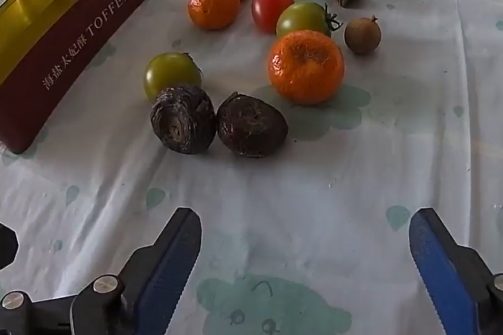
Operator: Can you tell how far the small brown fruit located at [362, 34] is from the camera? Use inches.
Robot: 8.5 inches
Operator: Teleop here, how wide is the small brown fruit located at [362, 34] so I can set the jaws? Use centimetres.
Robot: 2.4 centimetres
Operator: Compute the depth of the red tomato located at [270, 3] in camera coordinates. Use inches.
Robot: 9.2 inches
